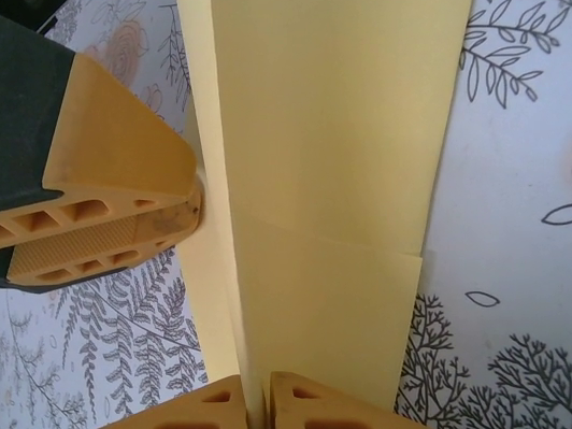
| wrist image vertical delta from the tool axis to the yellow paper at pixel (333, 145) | up 0.048 m |
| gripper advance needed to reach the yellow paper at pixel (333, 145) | 0.029 m |
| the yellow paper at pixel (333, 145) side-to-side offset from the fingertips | right 0.017 m |
